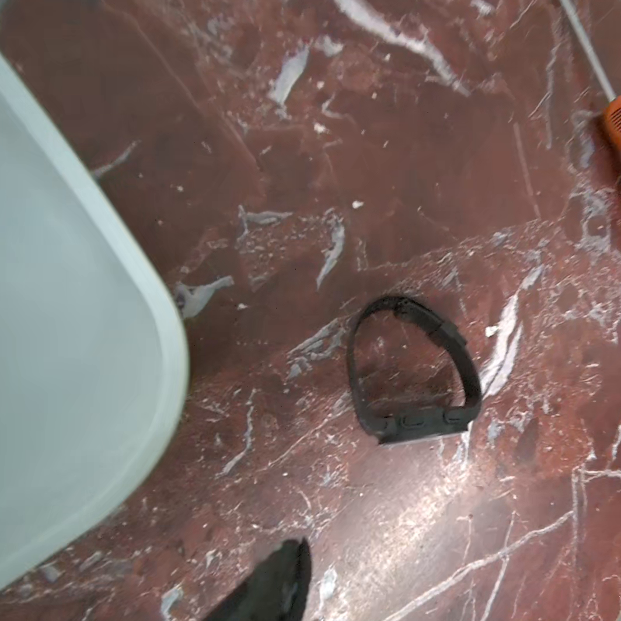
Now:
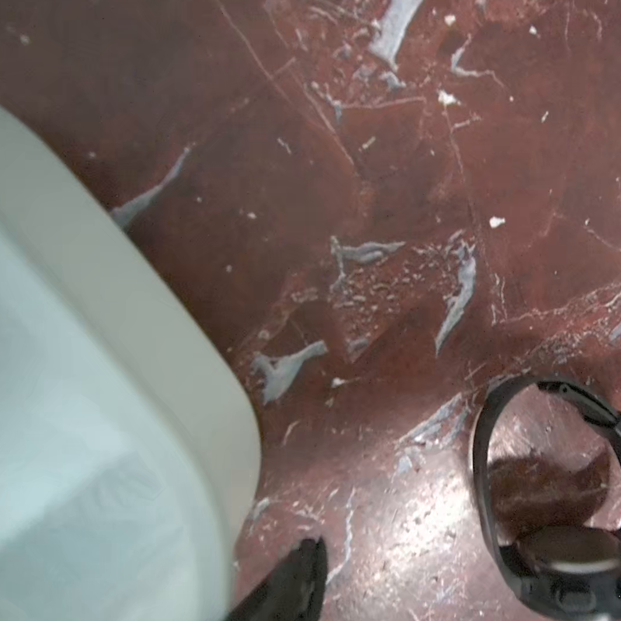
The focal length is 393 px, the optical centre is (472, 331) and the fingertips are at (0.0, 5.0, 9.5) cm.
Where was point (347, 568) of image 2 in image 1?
[248, 455]
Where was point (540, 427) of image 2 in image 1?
[399, 345]
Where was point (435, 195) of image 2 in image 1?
[313, 185]
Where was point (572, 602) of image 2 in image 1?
[411, 421]
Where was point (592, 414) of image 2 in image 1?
[426, 319]
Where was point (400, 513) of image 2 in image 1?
[292, 409]
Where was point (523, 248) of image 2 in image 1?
[377, 222]
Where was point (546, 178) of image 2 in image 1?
[389, 180]
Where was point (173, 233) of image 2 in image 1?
[119, 196]
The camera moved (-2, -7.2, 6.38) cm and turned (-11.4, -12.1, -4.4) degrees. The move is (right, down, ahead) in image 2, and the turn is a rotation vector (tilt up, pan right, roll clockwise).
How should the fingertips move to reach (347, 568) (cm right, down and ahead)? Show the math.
In image 1: (248, 455)
Lens distortion: small
With the camera's turn undone = (248, 455) rotated by (11.4, 12.1, 4.4) degrees = (348, 354)
Shift in y = 354 − 568 = -214 px
Pixels from centre = 354 − 331 = 23 px
Depth = (focal length × move down − pixels from centre × move ahead) ÷ shift = (393 × (-7.2) − 23 × 6.38) ÷ (-214) = (-2829.6 − 146.74) ÷ (-214) = -2976.34 ÷ (-214) = 13.9 cm
Right of the camera ≈ -4.4 cm
Down from the camera ≈ 7.9 cm
Offset = (right, down, depth) − fingertips = (-4.4, 7.9, 13.9) − (0.0, 5.0, 9.5) = (-4.4, 2.9, 4.4) cm
If I closed now, would that point be between the fingertips? no
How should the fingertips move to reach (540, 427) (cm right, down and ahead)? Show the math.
In image 1: (399, 345)
Lens distortion: small
With the camera's turn undone = (399, 345) rotated by (11.4, 12.1, 4.4) degrees = (485, 264)
Shift in y = 264 − 427 = -163 px
Pixels from centre = 264 − 331 = -67 px
Depth = (focal length × move down − pixels from centre × move ahead) ÷ shift = (393 × (-7.2) − (-67) × 6.38) ÷ (-163) = (-2829.6 − (-427.46)) ÷ (-163) = -2402.14 ÷ (-163) = 14.7 cm
Right of the camera ≈ 2.6 cm
Down from the camera ≈ 3.4 cm
Offset = (right, down, depth) − fingertips = (2.6, 3.4, 14.7) − (0.0, 5.0, 9.5) = (2.6, -1.6, 5.2) cm
If I closed now, would that point be between the fingertips? no
